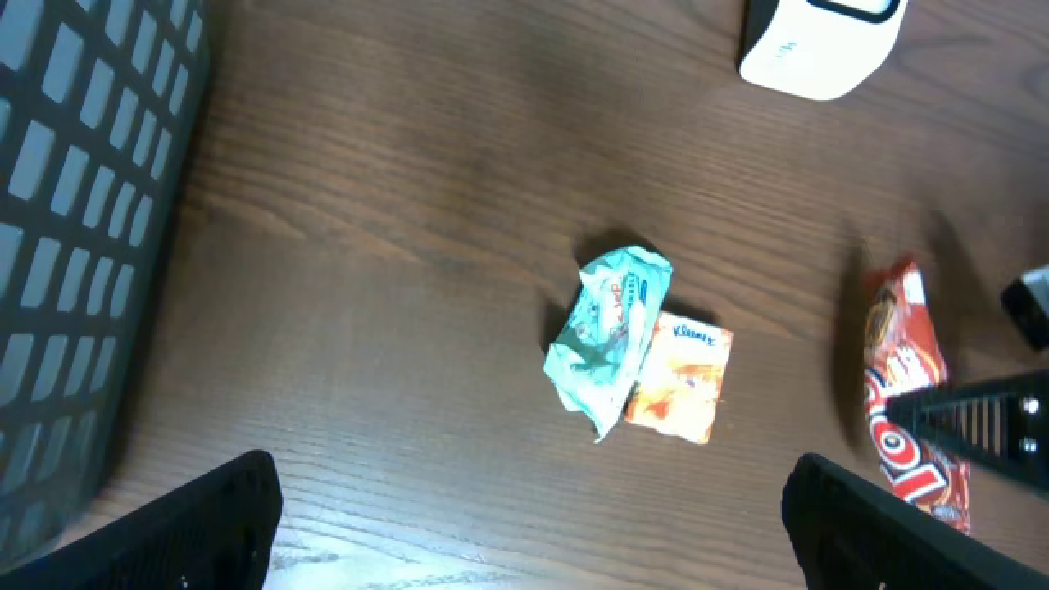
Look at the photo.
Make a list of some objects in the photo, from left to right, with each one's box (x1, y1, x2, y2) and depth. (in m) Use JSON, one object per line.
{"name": "gray plastic basket", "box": [0, 0, 208, 564], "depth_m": 0.217}
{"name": "light blue candy wrapper", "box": [544, 246, 672, 442], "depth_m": 0.311}
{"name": "orange and white packet", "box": [626, 311, 733, 444], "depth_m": 0.325}
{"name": "white and black device", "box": [739, 0, 908, 100], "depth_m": 0.349}

